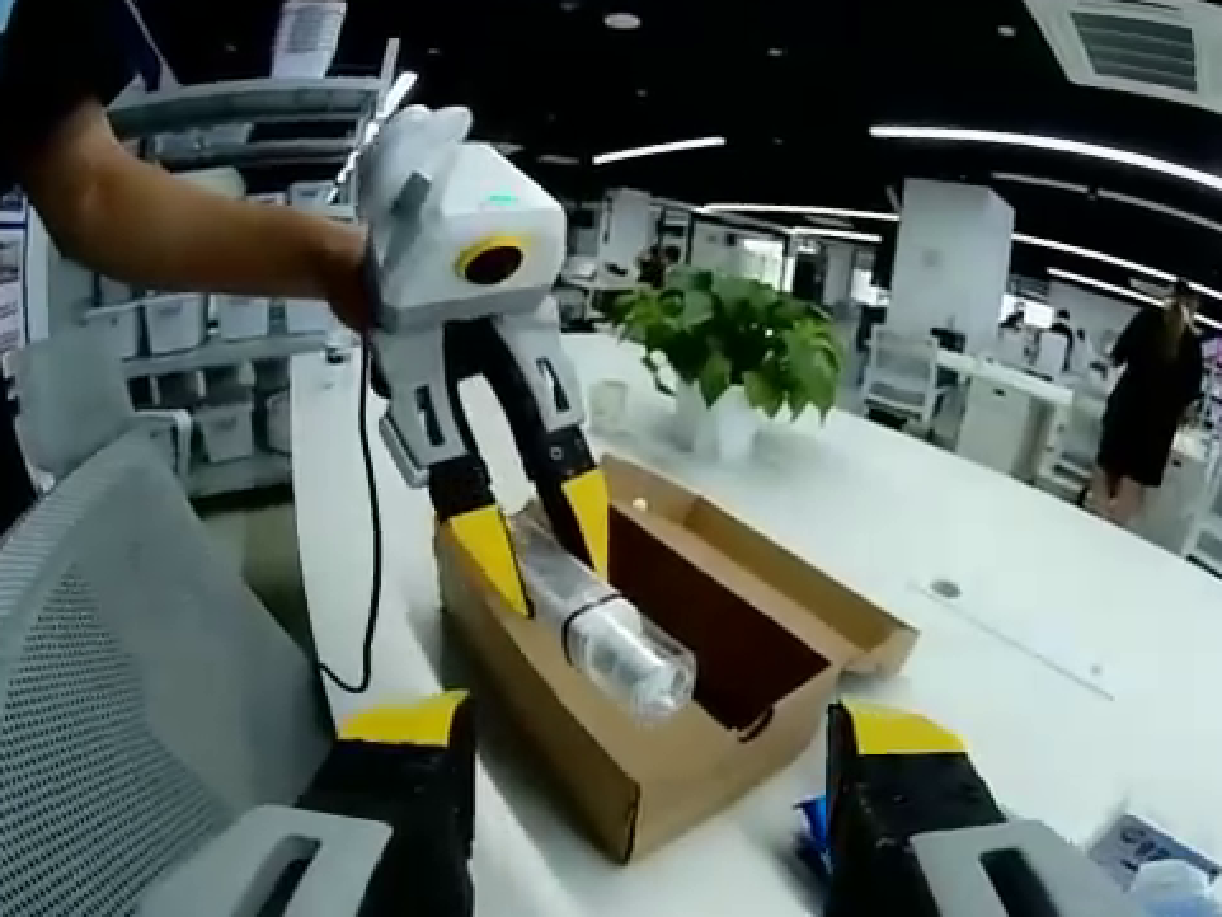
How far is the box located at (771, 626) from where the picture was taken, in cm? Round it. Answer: approximately 34 centimeters
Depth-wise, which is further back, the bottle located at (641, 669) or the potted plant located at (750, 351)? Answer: the potted plant
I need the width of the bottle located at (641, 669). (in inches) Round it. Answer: approximately 1 inch
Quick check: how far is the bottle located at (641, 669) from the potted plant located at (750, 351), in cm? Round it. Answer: approximately 67 centimeters
